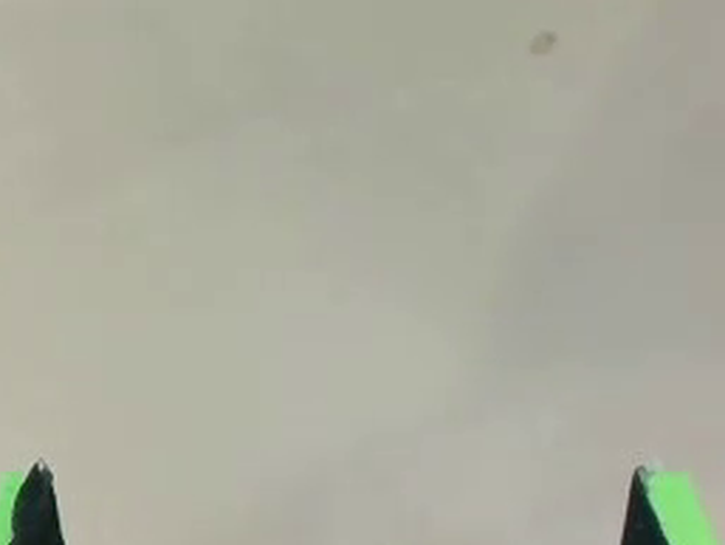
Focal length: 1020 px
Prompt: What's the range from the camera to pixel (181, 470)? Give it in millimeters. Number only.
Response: 468

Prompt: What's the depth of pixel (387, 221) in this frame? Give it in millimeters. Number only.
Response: 506

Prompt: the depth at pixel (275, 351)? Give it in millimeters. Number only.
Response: 486

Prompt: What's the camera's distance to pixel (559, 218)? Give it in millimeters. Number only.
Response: 507

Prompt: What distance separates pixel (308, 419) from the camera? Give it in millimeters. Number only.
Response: 476

